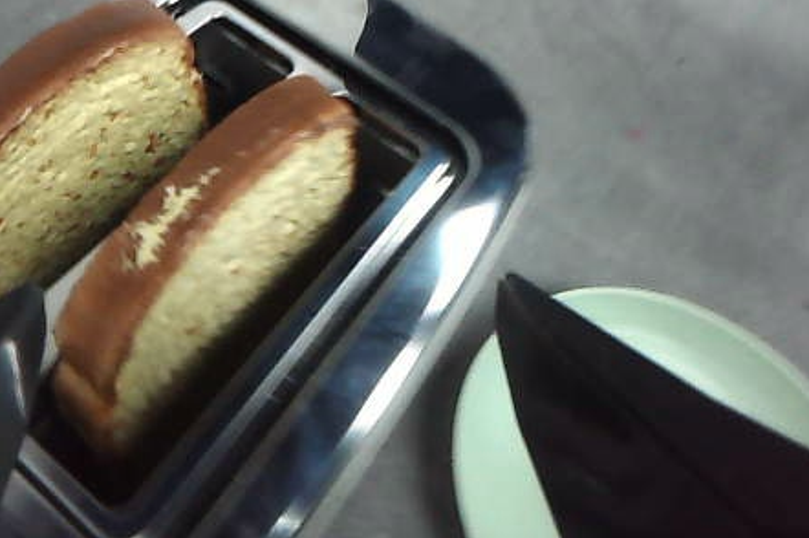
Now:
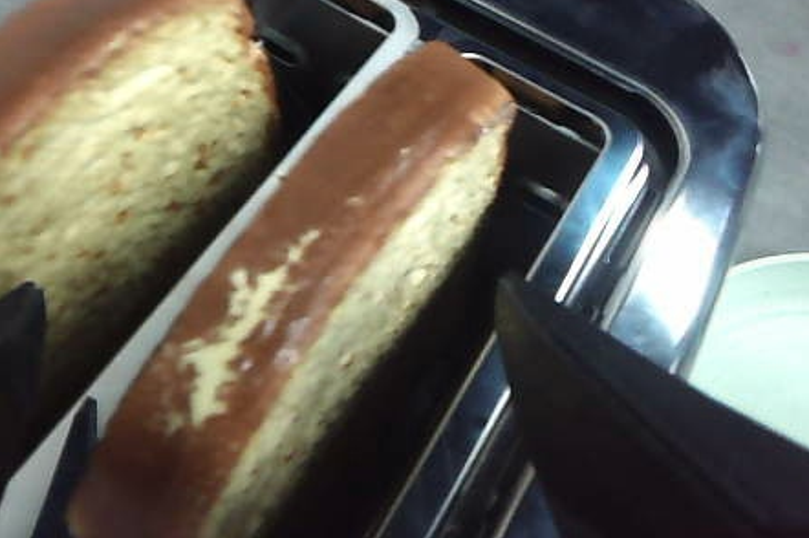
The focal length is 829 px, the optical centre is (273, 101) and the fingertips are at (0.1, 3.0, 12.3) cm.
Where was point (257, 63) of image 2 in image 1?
[195, 83]
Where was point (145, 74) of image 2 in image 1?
[122, 76]
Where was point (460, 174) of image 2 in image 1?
[312, 154]
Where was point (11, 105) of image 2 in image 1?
[42, 81]
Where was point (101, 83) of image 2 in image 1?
[95, 77]
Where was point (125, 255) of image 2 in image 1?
[93, 203]
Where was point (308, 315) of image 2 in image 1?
[209, 212]
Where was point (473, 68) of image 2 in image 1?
[326, 93]
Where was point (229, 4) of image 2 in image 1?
[180, 39]
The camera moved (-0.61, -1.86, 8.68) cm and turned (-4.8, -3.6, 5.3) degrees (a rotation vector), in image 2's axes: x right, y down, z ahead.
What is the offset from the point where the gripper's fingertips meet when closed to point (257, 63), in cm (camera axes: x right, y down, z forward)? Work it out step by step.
In image 1: (195, 83)
Lens distortion: small
Without the rotation = (195, 83) rotated by (4.8, 3.6, -5.3) degrees = (242, 18)
Parallax in y = 18 - 63 = -45 px
Pixels from centre = 18 - 101 = -83 px
Depth = (focal length · move down - pixels from centre · move ahead) / parallax = (829 · (-1.86) - (-83) · 8.68) / (-45) = (-1541.94 - (-720.44)) / (-45) = -821.5 / (-45) = 18.3 cm
Right of the camera = (x - centre x) · depth / focal length = (257 - 273) · 18.3 / 829 = -0.4 cm
Down from the camera = (y - centre y) · depth / focal length = (63 - 101) · 18.3 / 829 = -0.8 cm
Offset = (right, down, depth) - fingertips = (-0.4, -0.8, 18.3) - (0.1, 3.0, 12.3) = (-0.5, -3.8, 6.0) cm
Between the fingers? no
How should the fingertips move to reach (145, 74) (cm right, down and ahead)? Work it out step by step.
In image 1: (122, 76)
Lens distortion: small
Without the rotation = (122, 76) rotated by (4.8, 3.6, -5.3) degrees = (170, 18)
Parallax in y = 18 - 74 = -56 px
Pixels from centre = 18 - 101 = -83 px
Depth = (focal length · move down - pixels from centre · move ahead) / parallax = (829 · (-1.86) - (-83) · 8.68) / (-56) = (-1541.94 - (-720.44)) / (-56) = -821.5 / (-56) = 14.7 cm
Right of the camera = (x - centre x) · depth / focal length = (145 - 273) · 14.7 / 829 = -2.3 cm
Down from the camera = (y - centre y) · depth / focal length = (74 - 101) · 14.7 / 829 = -0.5 cm
Offset = (right, down, depth) - fingertips = (-2.3, -0.5, 14.7) - (0.1, 3.0, 12.3) = (-2.4, -3.5, 2.4) cm
Between the fingers? no
